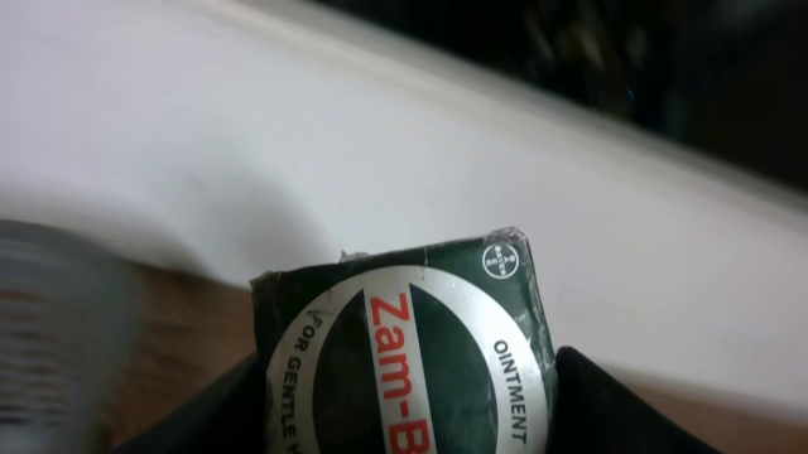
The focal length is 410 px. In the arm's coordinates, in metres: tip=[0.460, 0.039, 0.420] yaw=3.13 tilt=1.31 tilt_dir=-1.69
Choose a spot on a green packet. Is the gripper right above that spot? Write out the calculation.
Green packet: pixel (402, 334)
Where the gripper would land: (403, 372)
Error right in the picture ≈ -0.008 m
Error up in the picture ≈ -0.004 m
Picture right, in the arm's axes = (cos(yaw), sin(yaw)) = (cos(3.13), sin(3.13)) = (-1.000, 0.012)
Picture up, in the arm's axes = (-sin(yaw), cos(yaw)) = (-0.012, -1.000)
Move = error right × picture right + error up × picture up = -0.008 × (-1.000, 0.012) + (-0.004) × (-0.012, -1.000) = (0.008, 0.004) m
Goal = tip + move = (0.460, 0.039) + (0.008, 0.004) = (0.468, 0.043) m
Distance to move = √(0.008² + 0.004²) = 0.009 m
Lined up (within 0.02 m)? 0.009 < 0.02, so yes
